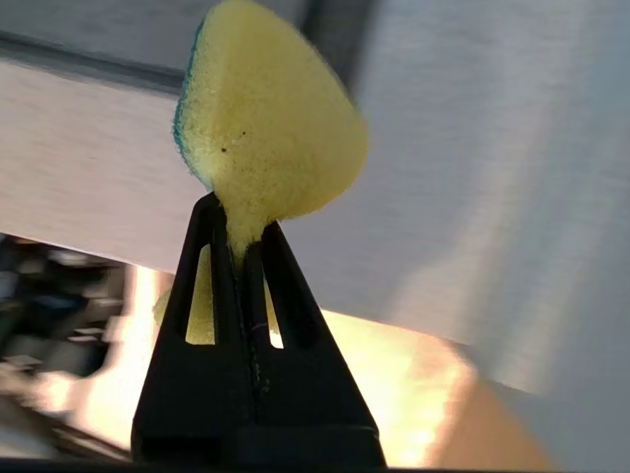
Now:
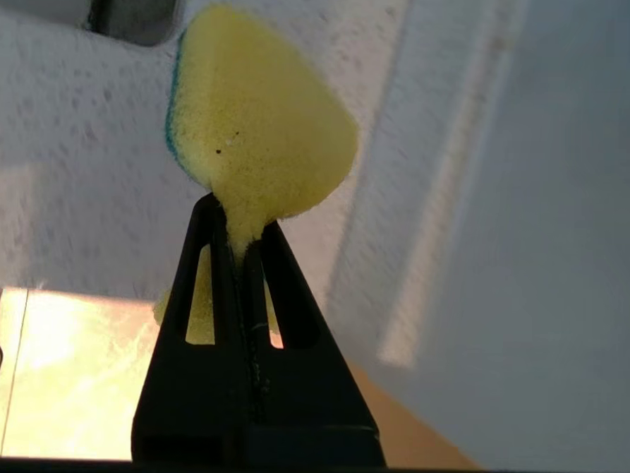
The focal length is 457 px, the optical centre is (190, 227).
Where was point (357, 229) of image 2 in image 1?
[498, 268]
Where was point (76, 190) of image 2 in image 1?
hidden
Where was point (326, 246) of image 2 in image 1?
[467, 279]
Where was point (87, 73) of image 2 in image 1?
hidden
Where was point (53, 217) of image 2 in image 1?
hidden
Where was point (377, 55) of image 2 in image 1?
[536, 117]
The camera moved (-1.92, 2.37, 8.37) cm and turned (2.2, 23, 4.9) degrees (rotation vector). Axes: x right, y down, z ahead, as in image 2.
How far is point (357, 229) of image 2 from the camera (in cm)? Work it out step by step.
Same point in image 1: (498, 268)
Lens distortion: small
Without the rotation = (498, 268) rotated by (-2.2, -23, -4.9) degrees = (282, 263)
Disparity in x = 282 − 357 = -75 px
Pixels from centre = 282 − 190 = 92 px
Depth = (focal length × move right − pixels from centre × move ahead) ÷ disparity = (457 × (-1.92) − 92 × 8.37) ÷ (-75) = (-877.44 − 770.04) ÷ (-75) = -1647.48 ÷ (-75) = 22.0 cm
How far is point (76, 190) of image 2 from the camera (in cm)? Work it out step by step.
Same point in image 1: hidden, so can't triangulate
Estimated depth ≈ 17.5 cm
